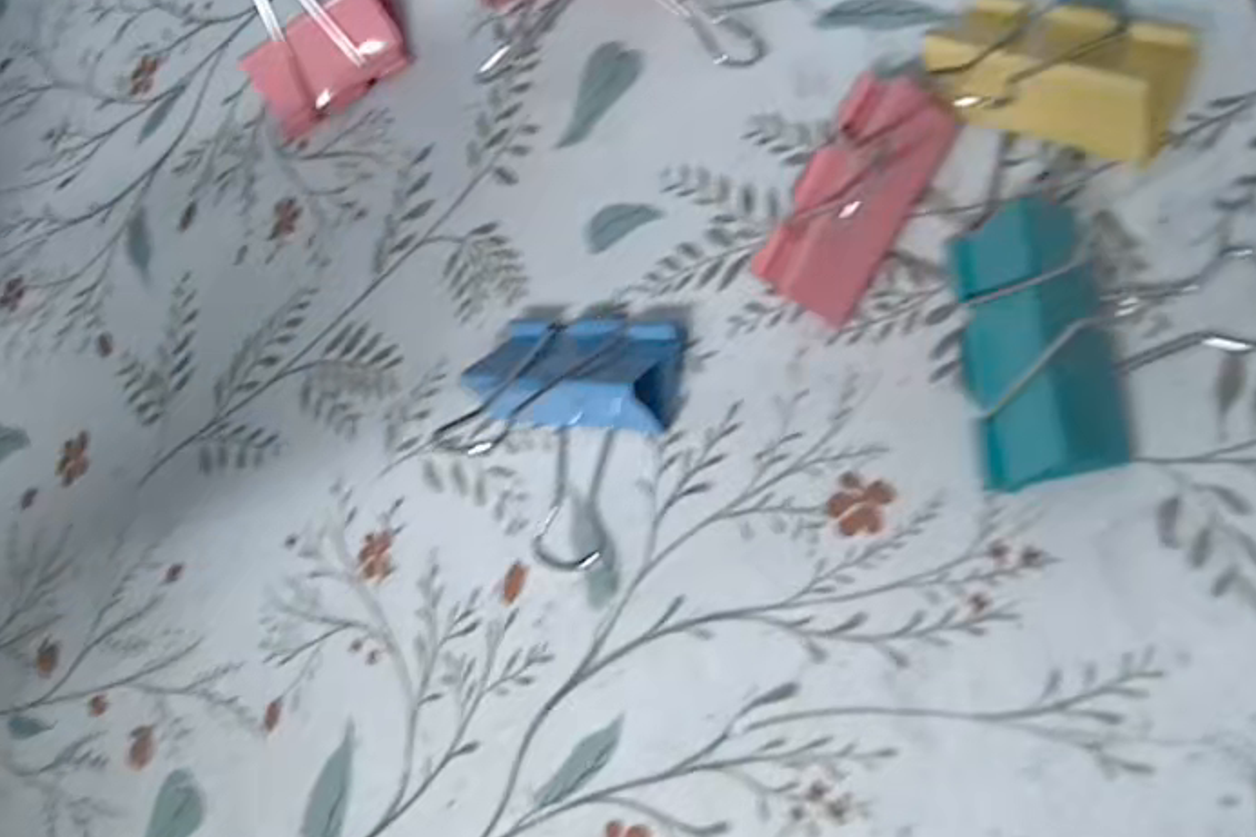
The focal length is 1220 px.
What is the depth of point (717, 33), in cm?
31.9
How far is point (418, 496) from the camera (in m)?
0.328
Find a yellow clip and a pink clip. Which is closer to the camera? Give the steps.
Yellow clip: at (1071, 75), depth ~ 24.6 cm
Pink clip: at (866, 173), depth ~ 27.1 cm
Comparison: 24.6 < 27.1
Closer to the camera: yellow clip
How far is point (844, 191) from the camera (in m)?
0.273
